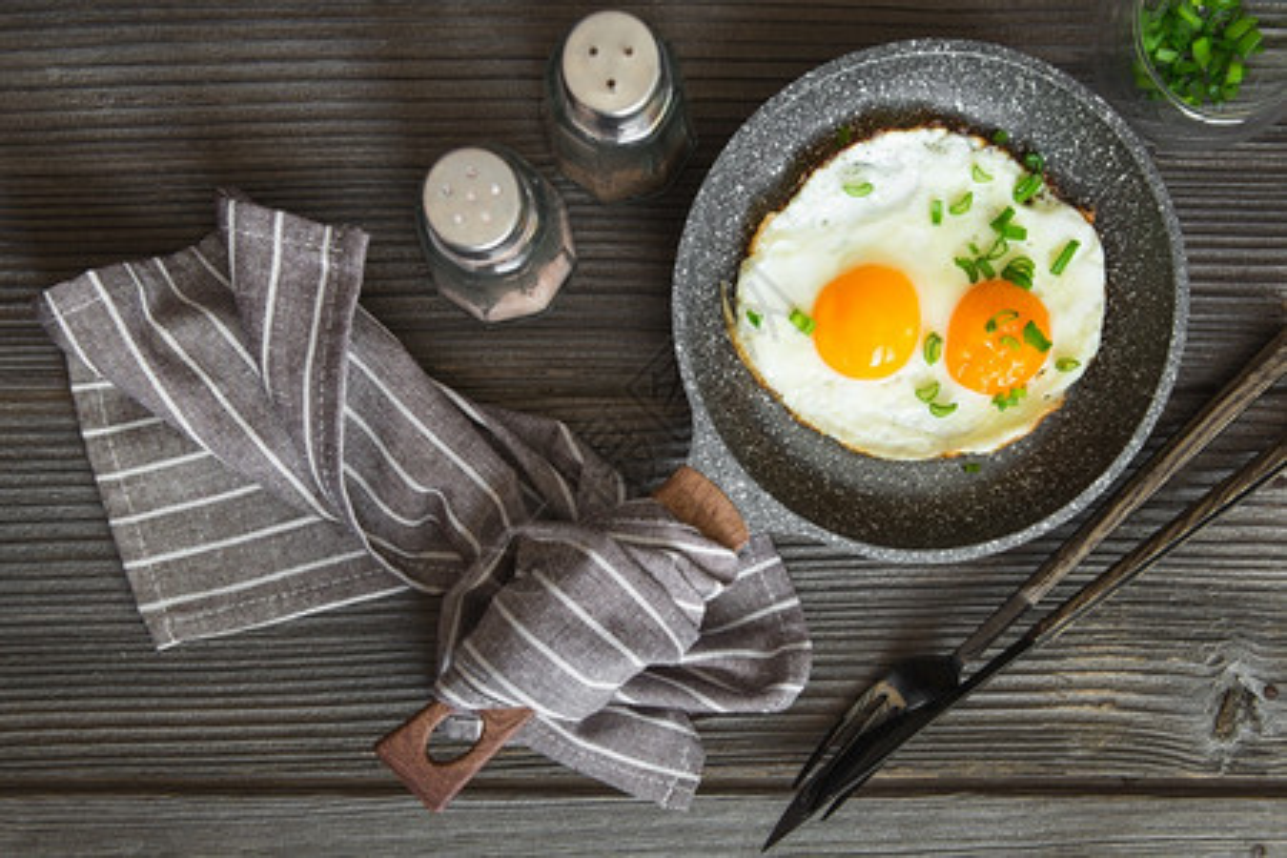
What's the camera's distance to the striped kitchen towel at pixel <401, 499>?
0.730 m
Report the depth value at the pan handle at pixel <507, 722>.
0.702 m
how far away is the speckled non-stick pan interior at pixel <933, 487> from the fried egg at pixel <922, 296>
0.078 m
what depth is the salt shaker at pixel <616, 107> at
0.667 m
